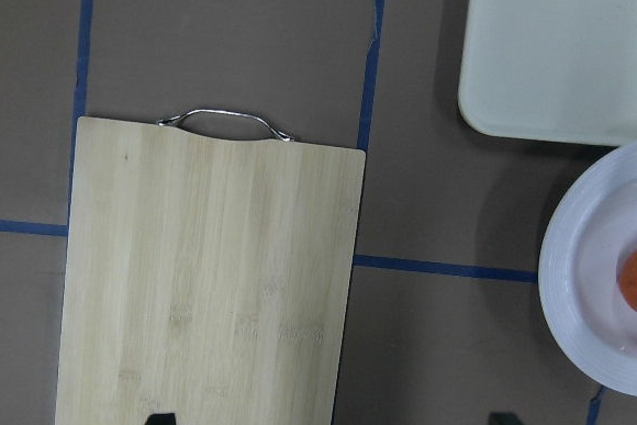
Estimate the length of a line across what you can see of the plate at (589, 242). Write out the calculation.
Real size ≈ 16.9 cm
Edges: (588, 170), (588, 375)
Size in pixels = 375 − 170 = 205 px
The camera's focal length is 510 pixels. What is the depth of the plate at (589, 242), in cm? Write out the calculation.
Distance = focal length × real size ÷ size in pixels = 510 × 16.9 ÷ 205 = 42.0 cm
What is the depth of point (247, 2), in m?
0.42
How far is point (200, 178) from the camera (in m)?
0.43
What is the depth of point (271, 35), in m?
0.42
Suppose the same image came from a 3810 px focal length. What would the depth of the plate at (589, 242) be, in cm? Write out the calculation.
Distance = focal length × real size ÷ size in pixels = 3810 × 16.9 ÷ 205 = 314.1 cm
